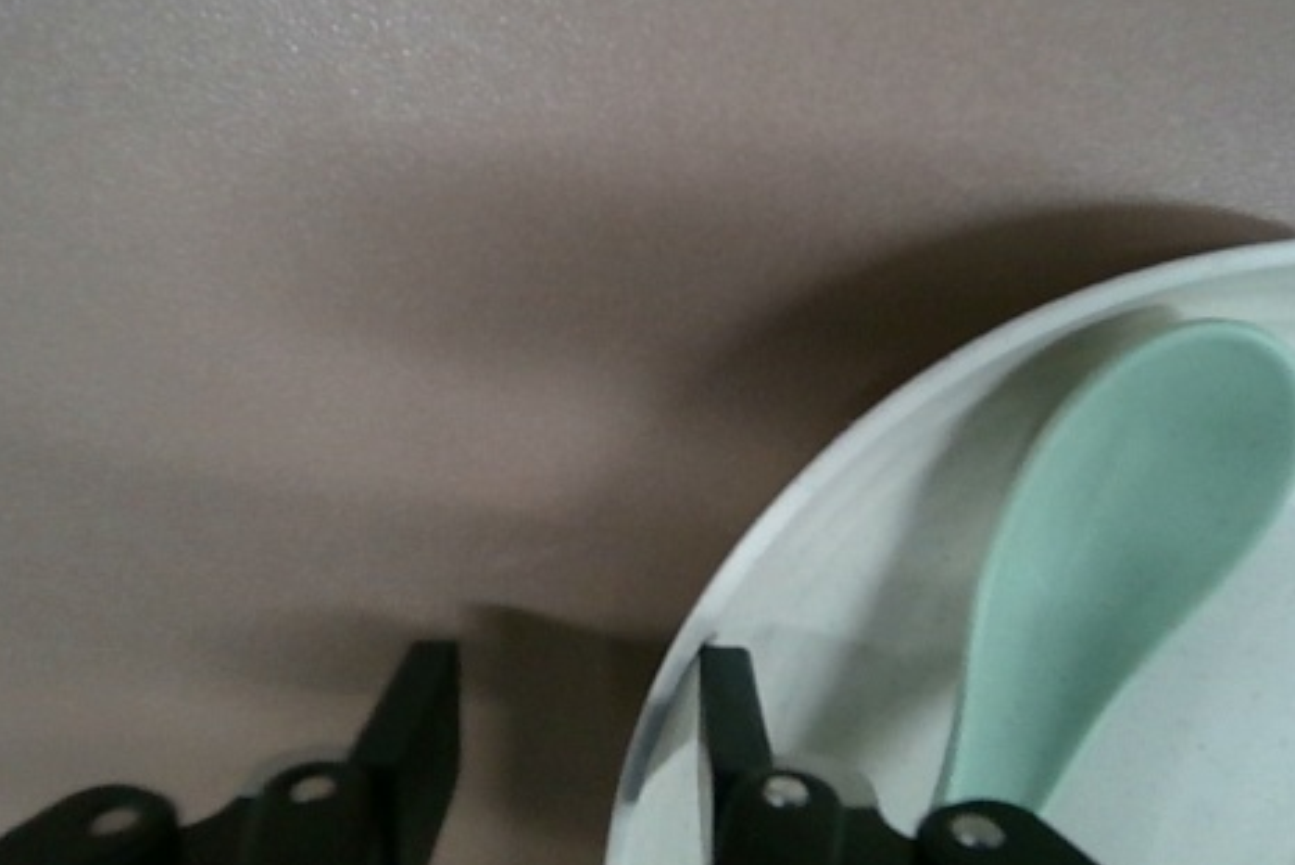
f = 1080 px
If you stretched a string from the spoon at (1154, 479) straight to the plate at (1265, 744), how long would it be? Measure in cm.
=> Approximately 5.7 cm.
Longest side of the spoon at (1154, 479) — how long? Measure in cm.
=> Approximately 7.2 cm.
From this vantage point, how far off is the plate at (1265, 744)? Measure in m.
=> Approximately 0.175 m.
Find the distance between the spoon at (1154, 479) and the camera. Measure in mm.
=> Approximately 155 mm.
